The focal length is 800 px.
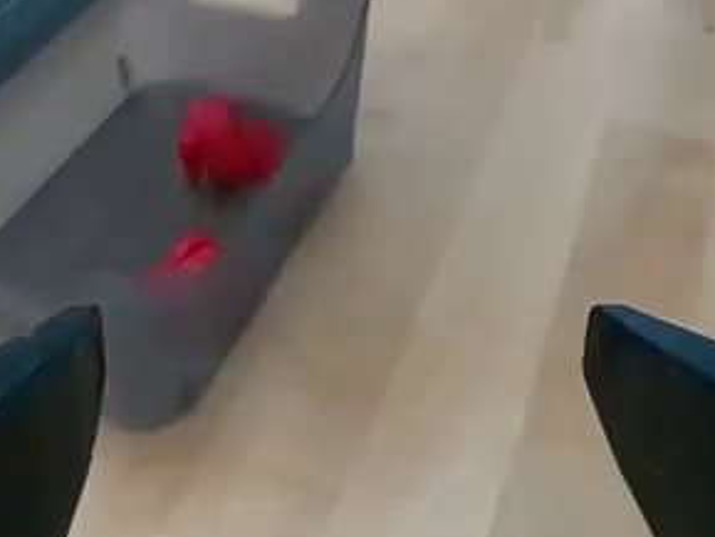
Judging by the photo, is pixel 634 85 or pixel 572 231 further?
pixel 634 85

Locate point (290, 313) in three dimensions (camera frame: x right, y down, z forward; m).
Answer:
(-0.026, 0.017, 0.308)

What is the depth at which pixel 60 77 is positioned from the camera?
34.6cm

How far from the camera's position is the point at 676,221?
338 millimetres

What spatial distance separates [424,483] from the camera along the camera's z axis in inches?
10.40

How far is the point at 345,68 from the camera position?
1.019 feet

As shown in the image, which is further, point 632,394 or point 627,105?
point 627,105

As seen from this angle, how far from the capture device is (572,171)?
0.358 metres

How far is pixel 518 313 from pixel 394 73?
0.156 meters

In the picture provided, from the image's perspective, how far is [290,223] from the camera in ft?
1.024

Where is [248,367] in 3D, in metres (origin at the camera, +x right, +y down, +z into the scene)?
(-0.040, 0.036, 0.292)

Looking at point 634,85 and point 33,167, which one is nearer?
point 33,167

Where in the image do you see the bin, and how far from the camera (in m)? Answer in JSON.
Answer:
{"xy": [105, 169], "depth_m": 0.359}

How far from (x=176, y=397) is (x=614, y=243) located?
0.182m

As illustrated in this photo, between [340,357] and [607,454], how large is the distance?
9.4cm

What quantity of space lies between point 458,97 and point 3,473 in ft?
1.125

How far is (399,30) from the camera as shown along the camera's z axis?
0.430m

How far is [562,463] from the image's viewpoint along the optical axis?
0.269 m
